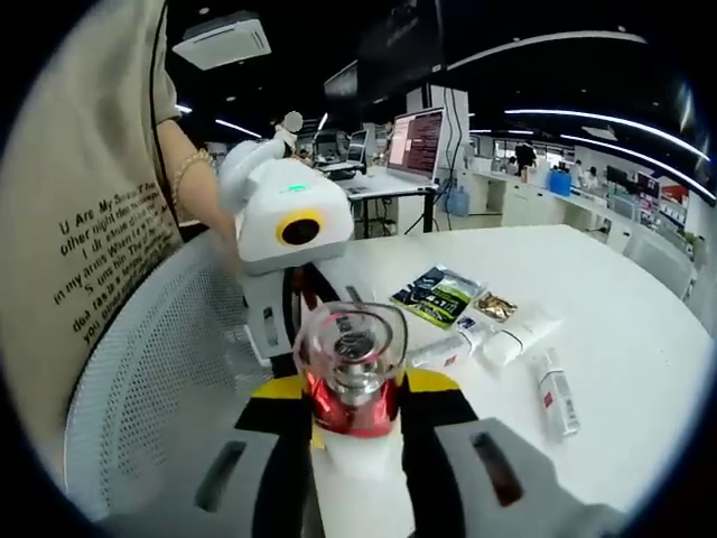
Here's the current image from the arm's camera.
Depth ordering question: the surface at (508, 390) in front of the surface at (422, 175) relative to the camera? Write 1 for yes and 0 for no.
1

Which is at less depth: the surface at (454, 128) or the surface at (273, 257)? Reply in plain English.
From the camera's viewpoint, the closer of the surface at (454, 128) and the surface at (273, 257) is the surface at (273, 257).

How far back from the lens is the surface at (410, 380)? Reply in plain English.
The surface at (410, 380) has a depth from the camera of 9.2 cm.

